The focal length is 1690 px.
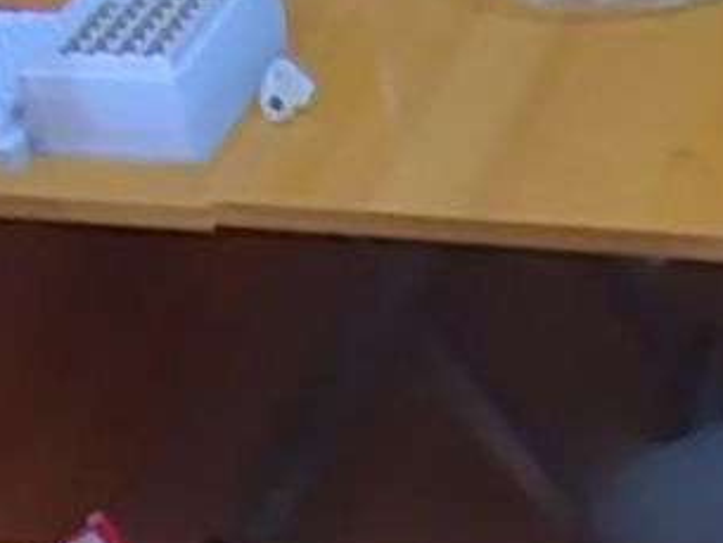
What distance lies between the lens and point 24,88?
87.4cm

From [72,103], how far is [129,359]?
41.4 centimetres

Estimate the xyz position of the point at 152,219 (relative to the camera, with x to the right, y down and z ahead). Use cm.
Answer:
(-10.5, -2.6, 86.2)

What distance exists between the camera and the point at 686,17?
92.8 centimetres

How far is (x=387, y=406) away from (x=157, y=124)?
477 mm

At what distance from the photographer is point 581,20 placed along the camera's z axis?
3.090 ft

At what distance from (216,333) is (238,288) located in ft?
0.148

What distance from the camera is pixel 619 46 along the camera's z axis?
36.05 inches

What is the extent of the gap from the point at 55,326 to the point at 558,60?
1.567 feet

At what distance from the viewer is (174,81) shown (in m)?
0.860

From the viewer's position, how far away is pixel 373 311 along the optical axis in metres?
1.252

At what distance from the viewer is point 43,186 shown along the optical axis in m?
0.876

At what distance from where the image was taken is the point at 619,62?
90.4cm

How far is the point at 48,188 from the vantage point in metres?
0.875

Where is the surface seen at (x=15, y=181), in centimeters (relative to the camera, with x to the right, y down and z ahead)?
(-17.7, -4.6, 88.5)

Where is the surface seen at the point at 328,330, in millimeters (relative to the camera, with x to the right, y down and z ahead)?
(-24, 44, 1263)
